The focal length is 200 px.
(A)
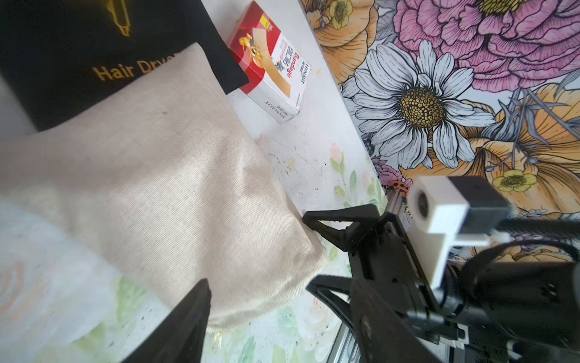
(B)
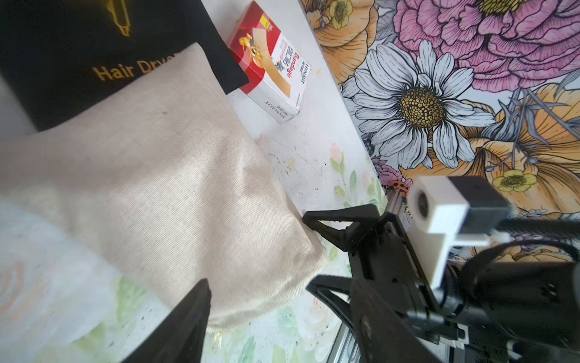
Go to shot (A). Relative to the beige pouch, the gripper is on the right.
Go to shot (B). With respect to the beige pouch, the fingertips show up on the right side of the frame.
